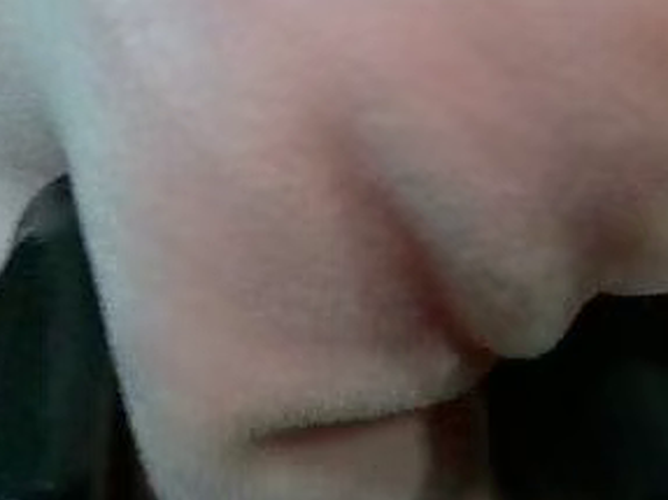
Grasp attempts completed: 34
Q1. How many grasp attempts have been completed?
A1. 34 grasp attempts have been completed.

Q2. What distance is the surface at (471,138) from the camera at (cm)? A rough figure will do. Say it as you would aloud.
A2. six centimetres

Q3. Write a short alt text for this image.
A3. Blurry close-up of a hand with bent fingers

Q4. Could you check if the surface at (103,126) is closer to the camera than 3 centimetres?
A4. no

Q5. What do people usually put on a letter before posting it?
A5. A postage stamp

Q6. From the camera, how far is the point located at (415,110) (cm)? A rough figure will do. Say it as you would aloud.
A6. six centimetres

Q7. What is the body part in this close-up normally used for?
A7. Gripping and handling things

Q8. Tell me the distance between the camera and the surface at (313,384). I need it in cm. A rough figure will do. Say it as you would aloud.
A8. six centimetres

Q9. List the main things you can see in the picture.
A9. Bare skin of a hand, dark background areas

